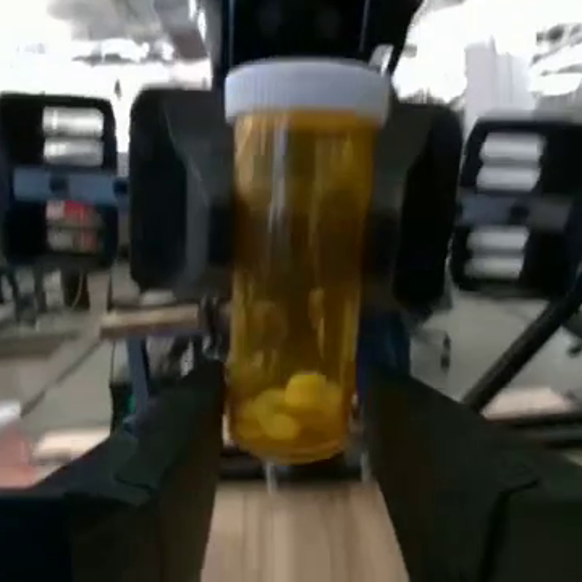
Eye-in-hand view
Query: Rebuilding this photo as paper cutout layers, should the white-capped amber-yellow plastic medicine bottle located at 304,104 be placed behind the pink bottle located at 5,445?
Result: no
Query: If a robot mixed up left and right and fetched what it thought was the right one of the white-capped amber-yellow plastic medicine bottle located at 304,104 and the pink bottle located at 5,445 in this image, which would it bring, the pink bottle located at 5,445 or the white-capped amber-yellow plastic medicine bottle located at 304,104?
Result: the pink bottle
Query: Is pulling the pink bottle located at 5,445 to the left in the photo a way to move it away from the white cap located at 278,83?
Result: yes
